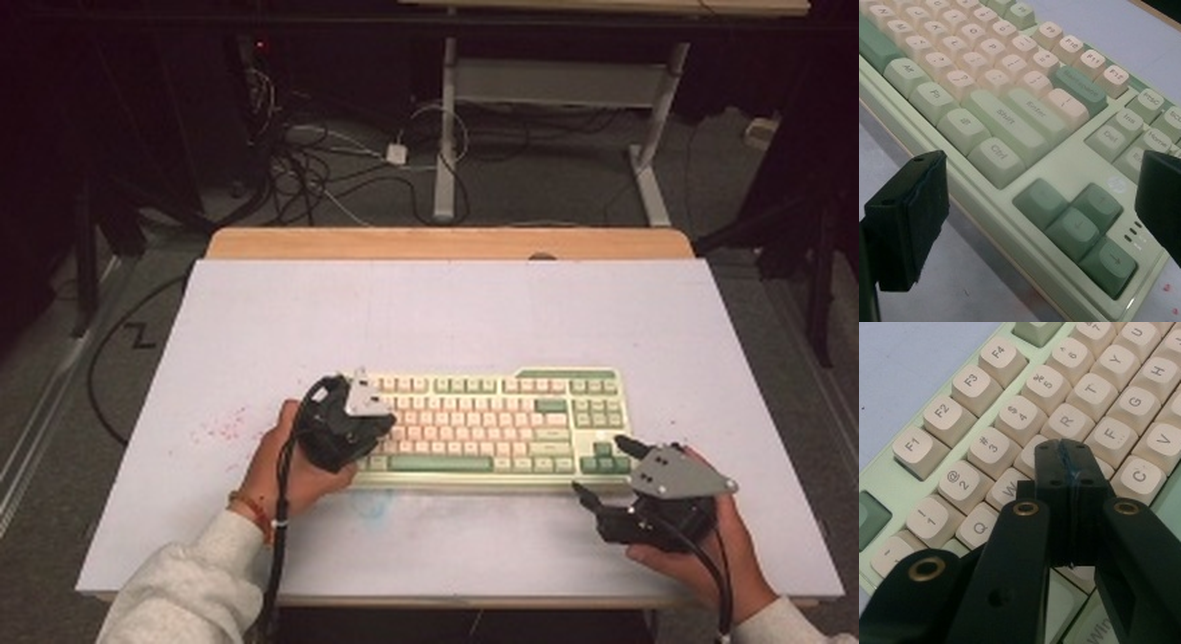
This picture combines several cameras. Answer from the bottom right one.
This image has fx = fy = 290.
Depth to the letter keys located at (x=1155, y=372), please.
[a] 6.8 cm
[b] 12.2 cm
b
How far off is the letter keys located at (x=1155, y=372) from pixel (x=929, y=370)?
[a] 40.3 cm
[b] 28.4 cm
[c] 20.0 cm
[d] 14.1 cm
d
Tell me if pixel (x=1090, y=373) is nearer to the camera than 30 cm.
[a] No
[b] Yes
b
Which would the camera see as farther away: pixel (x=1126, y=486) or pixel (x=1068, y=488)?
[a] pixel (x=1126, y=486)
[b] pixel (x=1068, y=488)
a
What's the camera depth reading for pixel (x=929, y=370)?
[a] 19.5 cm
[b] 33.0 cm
a
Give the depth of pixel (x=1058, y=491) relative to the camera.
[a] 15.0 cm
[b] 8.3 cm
b
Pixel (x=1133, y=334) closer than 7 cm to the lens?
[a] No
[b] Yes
a
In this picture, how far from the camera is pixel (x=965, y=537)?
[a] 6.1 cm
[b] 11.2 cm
b
